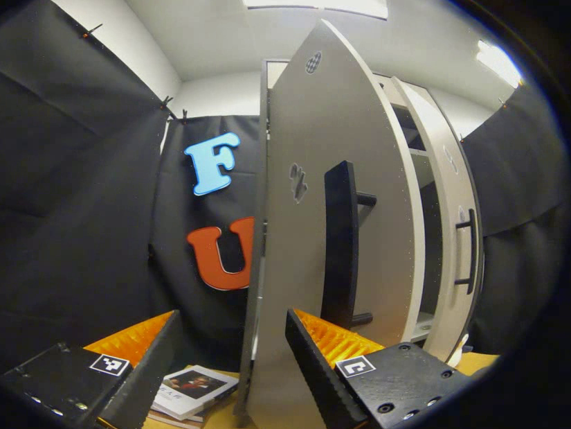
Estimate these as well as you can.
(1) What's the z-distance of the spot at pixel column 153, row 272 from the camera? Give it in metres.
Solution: The depth is 0.73 m.
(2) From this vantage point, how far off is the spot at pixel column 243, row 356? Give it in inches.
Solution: It's about 11 in away.
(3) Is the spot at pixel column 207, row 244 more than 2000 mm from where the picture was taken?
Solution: No.
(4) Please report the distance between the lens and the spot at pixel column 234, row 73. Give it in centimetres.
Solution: Looks like 157 cm.
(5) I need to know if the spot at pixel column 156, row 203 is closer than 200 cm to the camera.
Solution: Yes.
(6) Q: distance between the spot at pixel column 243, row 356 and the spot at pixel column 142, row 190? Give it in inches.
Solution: Estimated: 30 in.
